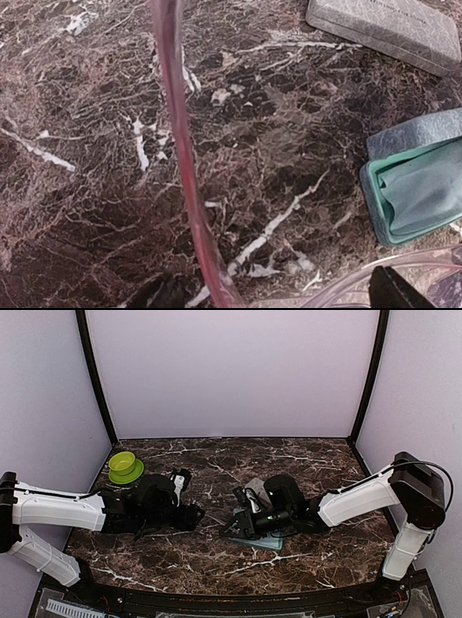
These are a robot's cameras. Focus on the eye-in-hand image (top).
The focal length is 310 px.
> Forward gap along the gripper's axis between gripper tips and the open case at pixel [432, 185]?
0.123 m
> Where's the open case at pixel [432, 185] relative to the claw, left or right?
Right
